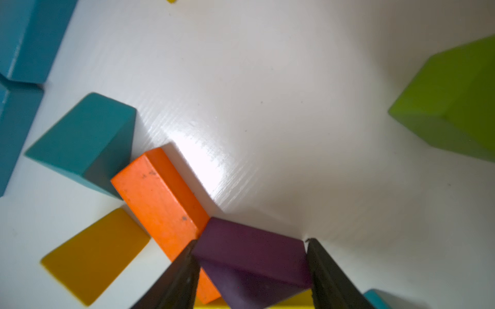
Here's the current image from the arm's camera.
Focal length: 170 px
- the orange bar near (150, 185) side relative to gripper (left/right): left
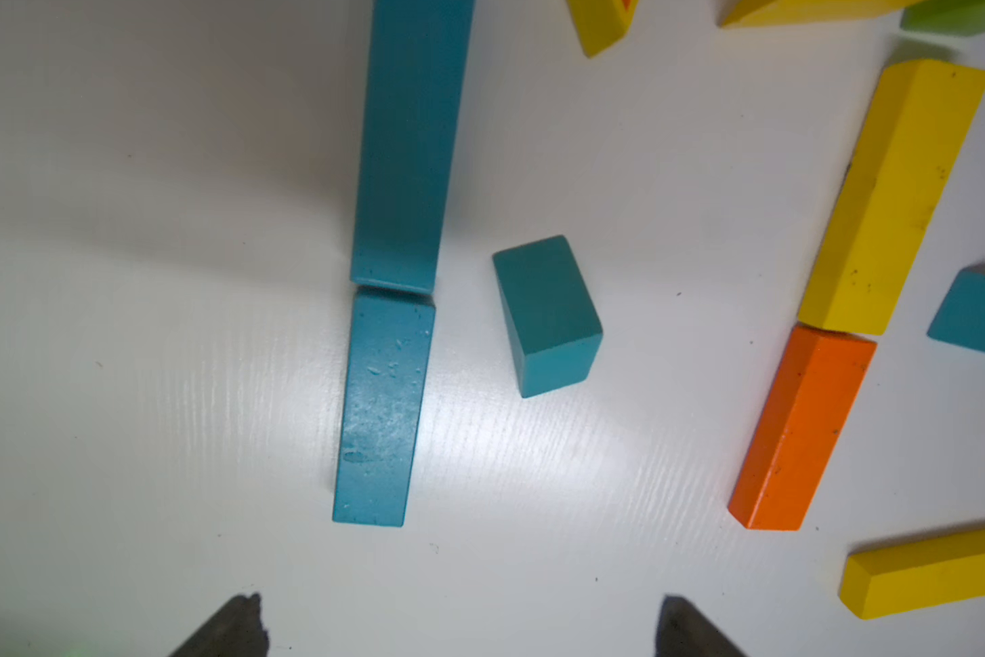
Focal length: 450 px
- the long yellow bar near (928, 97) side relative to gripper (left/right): right
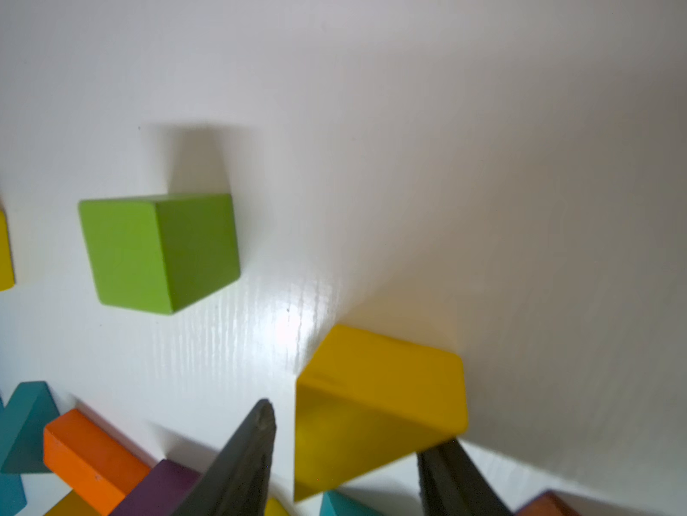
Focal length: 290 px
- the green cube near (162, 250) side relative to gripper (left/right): left
